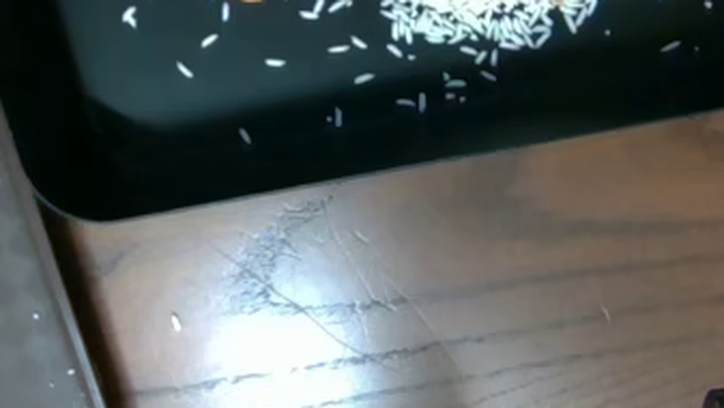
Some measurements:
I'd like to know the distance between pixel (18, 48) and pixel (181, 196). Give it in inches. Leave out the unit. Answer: 2.8
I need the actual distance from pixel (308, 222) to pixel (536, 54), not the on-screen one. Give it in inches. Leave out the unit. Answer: 4.0
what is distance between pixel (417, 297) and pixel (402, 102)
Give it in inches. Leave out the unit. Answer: 3.0
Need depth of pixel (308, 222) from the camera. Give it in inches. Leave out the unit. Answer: 10.4
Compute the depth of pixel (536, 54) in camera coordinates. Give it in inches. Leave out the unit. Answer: 9.6
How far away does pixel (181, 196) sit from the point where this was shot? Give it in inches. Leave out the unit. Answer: 9.2
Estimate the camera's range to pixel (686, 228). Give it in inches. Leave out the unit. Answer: 10.4
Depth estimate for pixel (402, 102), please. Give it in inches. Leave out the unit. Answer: 9.8
